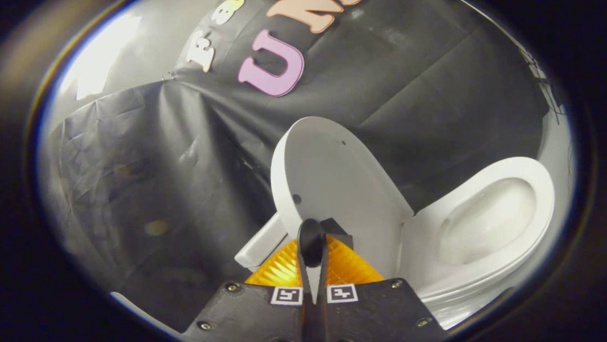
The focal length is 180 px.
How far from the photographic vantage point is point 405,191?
668 millimetres

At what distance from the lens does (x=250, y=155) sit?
2.647ft

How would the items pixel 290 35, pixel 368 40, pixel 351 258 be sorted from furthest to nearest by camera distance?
1. pixel 290 35
2. pixel 368 40
3. pixel 351 258

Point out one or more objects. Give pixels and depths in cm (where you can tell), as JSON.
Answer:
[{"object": "lid", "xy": [332, 179]}, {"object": "toilet", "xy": [486, 223]}, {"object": "seat", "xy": [541, 184]}, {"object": "wall", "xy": [431, 102], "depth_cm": 44.4}]

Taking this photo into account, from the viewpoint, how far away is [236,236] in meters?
0.616

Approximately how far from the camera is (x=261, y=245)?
1.039 ft

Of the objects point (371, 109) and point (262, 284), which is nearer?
point (262, 284)

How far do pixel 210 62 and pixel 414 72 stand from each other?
3.329 feet

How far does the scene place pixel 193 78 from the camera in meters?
0.854

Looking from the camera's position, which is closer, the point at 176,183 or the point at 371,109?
the point at 371,109

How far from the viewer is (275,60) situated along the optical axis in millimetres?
614

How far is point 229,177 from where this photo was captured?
71.0 centimetres

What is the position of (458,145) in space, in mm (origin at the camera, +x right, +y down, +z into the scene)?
(546, -105, 458)

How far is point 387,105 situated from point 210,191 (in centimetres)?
77.0

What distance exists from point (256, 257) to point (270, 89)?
721 millimetres

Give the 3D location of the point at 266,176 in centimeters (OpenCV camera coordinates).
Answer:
(-17.0, 2.9, 80.6)

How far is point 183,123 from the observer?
0.757 meters

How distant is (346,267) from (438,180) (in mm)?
695
